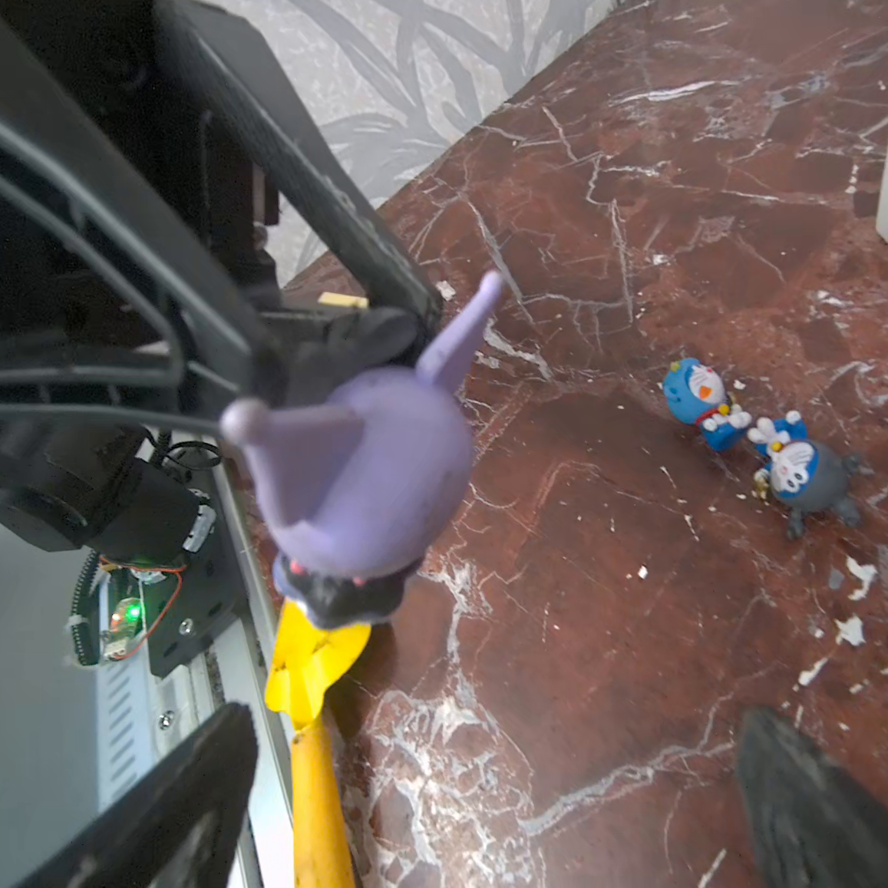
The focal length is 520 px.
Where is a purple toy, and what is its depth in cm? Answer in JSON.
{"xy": [361, 463], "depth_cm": 7.2}
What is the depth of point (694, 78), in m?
0.490
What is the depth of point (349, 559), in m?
0.074
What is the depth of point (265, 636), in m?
0.325
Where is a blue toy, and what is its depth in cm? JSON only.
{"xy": [699, 400], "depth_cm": 26.4}
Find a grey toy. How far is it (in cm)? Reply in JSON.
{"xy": [807, 477], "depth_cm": 21.9}
